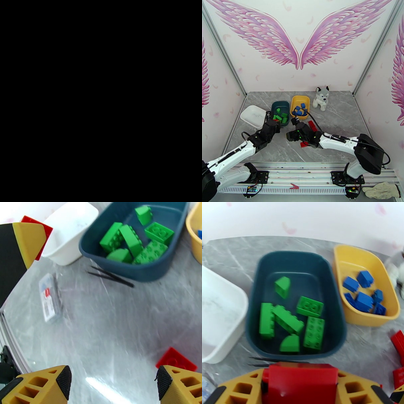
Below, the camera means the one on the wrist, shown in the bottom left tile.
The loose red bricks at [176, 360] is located 10 cm from the end effector's fingertips.
